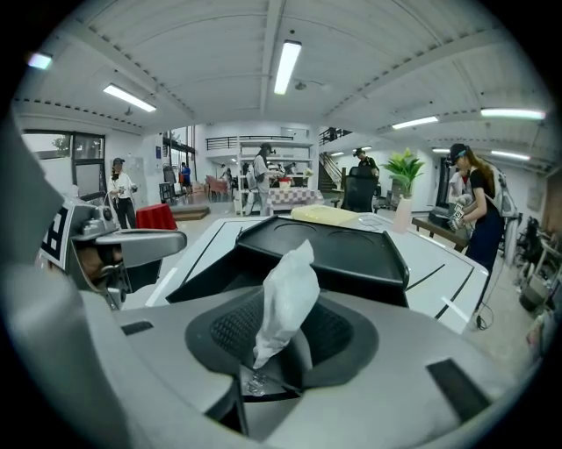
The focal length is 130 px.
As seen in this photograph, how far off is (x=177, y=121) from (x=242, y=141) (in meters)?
2.188

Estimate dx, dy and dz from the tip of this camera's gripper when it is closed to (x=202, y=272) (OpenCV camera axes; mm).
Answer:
(-96, 15, 48)

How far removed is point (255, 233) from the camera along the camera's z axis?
0.788 ft

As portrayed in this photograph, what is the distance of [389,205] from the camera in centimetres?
444.4

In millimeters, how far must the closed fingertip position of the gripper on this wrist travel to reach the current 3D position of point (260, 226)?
164

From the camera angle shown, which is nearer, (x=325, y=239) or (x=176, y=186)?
(x=325, y=239)

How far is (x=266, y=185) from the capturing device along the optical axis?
6.813 ft

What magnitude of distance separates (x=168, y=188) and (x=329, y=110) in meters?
6.462

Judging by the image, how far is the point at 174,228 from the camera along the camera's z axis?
201.7 cm

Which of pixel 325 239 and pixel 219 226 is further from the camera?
pixel 219 226

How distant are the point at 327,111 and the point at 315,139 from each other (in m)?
0.928

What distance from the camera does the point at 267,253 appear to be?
0.601ft

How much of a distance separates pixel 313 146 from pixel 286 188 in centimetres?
210.6

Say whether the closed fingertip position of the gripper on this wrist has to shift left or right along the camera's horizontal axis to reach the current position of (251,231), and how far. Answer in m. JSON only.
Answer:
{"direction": "left", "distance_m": 0.045}

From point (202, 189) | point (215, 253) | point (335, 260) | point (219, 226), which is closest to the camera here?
point (335, 260)

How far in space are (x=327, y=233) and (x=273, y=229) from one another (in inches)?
4.16

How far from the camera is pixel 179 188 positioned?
574.5cm

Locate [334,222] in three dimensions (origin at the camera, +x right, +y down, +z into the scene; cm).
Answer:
(16.7, 0.3, 39.5)

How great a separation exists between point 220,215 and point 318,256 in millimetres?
3959

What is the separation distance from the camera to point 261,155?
2.066 metres

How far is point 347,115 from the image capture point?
2.907 metres

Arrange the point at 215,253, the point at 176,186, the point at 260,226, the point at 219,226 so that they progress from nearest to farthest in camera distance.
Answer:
the point at 260,226 → the point at 215,253 → the point at 219,226 → the point at 176,186

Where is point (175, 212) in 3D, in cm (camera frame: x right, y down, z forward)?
(-314.6, -25.7, 336.4)

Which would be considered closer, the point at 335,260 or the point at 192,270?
the point at 335,260

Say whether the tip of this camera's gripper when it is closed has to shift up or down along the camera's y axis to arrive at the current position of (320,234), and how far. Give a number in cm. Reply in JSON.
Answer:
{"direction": "up", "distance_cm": 2.8}

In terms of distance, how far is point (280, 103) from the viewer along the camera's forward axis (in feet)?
8.889

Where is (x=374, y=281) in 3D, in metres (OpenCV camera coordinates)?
(0.106, 0.068, 0.123)
